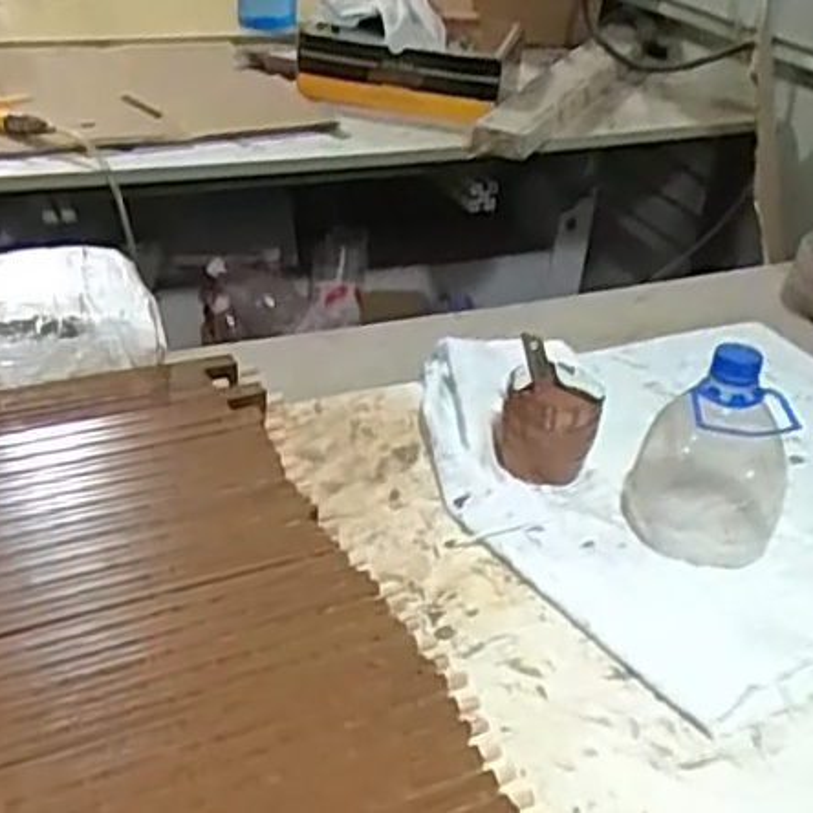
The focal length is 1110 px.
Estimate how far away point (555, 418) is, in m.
0.765
